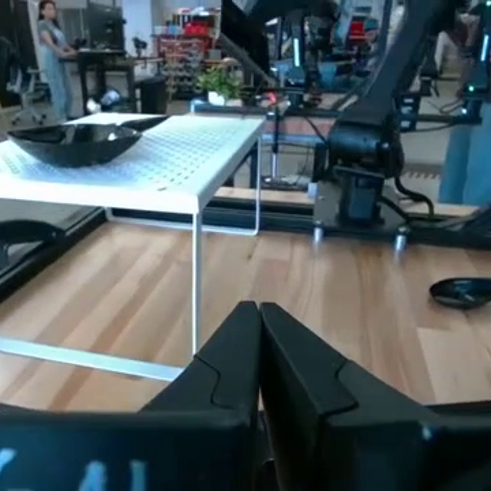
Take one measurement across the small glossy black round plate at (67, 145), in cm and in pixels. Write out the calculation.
True size ≈ 8.6 cm
Edge pixels: (18, 145), (131, 145)
Size in pixels = 131 − 18 = 113 px
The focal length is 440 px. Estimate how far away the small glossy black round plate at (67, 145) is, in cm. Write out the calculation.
Distance from the camera = focal length × true size / size in pixels = 440 × 8.6 / 113 = 33.5 cm
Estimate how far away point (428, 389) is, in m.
0.343
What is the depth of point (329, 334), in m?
0.409
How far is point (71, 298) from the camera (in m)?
0.465
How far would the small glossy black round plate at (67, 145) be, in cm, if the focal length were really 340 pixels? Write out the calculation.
Distance from the camera = focal length × true size / size in pixels = 340 × 8.6 / 113 = 25.9 cm
